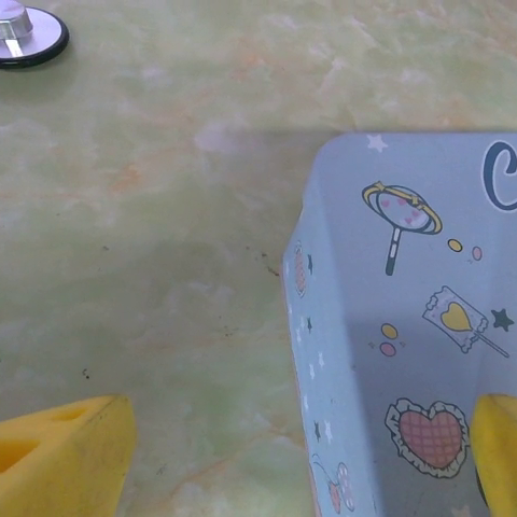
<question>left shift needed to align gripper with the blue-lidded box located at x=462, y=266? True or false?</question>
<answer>False.</answer>
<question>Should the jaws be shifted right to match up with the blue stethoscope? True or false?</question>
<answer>False.</answer>
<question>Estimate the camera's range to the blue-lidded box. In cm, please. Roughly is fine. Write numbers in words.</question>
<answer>Eleven centimetres.</answer>
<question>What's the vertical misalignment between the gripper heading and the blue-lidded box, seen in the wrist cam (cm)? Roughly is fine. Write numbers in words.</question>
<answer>Up: two centimetres.</answer>
